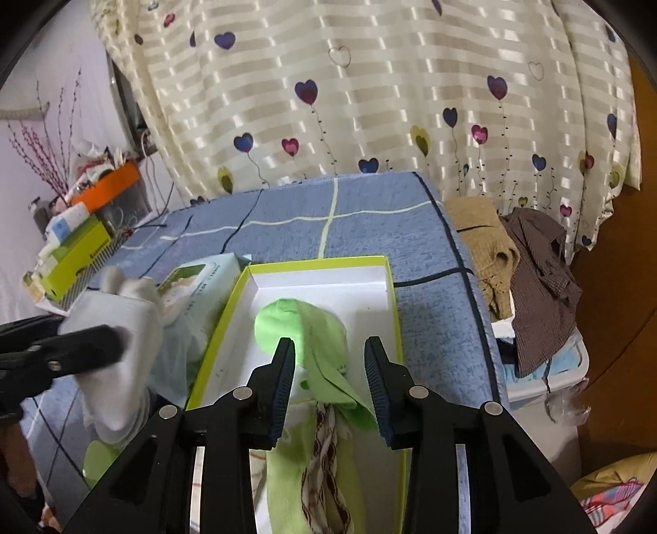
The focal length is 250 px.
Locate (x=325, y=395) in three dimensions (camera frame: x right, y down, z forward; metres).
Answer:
(-0.002, 0.068, 0.136)

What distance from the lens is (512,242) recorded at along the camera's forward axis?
0.374m

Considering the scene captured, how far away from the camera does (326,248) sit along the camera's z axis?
32.6 centimetres

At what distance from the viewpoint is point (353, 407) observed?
13.9 centimetres

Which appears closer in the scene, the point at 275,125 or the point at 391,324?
the point at 391,324

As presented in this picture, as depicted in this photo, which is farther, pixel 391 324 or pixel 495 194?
pixel 495 194

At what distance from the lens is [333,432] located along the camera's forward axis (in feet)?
0.427

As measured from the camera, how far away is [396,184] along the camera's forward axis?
0.434 metres

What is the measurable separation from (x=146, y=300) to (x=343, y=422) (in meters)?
0.136

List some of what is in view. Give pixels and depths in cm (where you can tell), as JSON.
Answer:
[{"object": "bright green sock", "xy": [312, 341], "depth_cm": 15.2}, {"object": "box", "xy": [386, 295]}]

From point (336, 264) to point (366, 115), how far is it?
0.404 meters

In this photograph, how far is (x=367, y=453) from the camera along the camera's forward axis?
0.140 metres

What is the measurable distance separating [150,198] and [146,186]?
2.07 inches

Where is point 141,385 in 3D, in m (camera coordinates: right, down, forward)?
(-0.097, 0.055, 0.097)

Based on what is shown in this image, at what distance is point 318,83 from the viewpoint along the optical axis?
1.425 ft

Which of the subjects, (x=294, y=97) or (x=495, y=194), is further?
(x=495, y=194)

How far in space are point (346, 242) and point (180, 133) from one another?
0.554 metres

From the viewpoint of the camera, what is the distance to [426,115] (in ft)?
1.417
